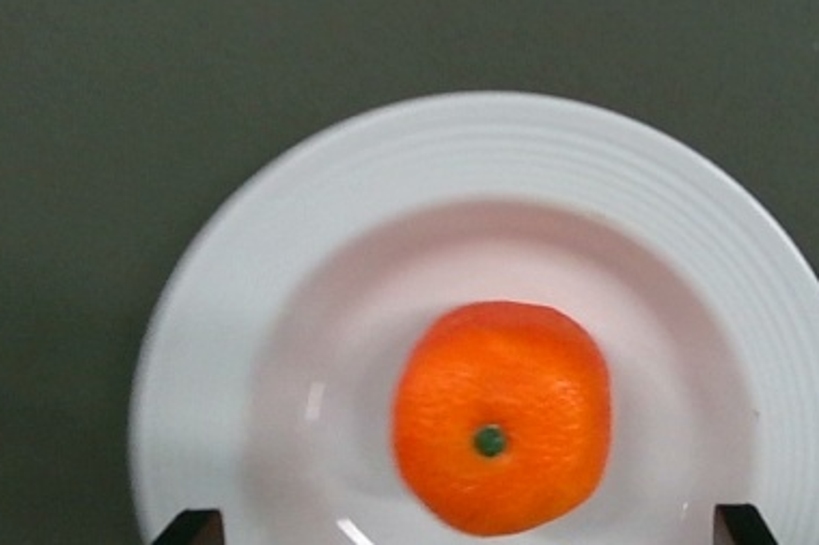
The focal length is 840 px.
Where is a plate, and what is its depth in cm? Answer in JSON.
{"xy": [779, 345], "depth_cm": 24.7}
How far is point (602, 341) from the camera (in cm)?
27.0
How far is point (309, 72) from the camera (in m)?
0.274
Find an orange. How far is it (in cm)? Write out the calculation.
Position in the image: (501, 414)
Edges: (393, 418), (611, 418)
Span in pixels = 611 − 393 = 218 px
Real span ≈ 5.9 cm
Distance from the camera = focal length × real span ÷ span in pixels = 840 × 5.9 ÷ 218 = 22.7 cm
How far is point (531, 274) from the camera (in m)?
0.268
